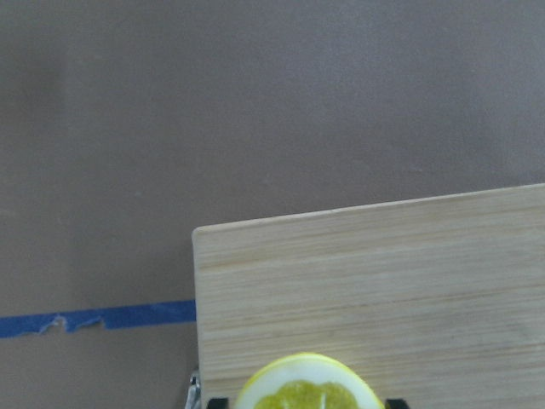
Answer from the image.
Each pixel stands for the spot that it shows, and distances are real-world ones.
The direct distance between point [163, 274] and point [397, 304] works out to 110mm.
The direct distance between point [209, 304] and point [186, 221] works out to 47mm.
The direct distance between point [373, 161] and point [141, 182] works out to 119mm.
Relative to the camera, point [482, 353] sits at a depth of 161mm.
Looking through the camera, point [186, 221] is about 198mm away.
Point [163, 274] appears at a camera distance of 193mm.
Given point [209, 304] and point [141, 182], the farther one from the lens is point [141, 182].
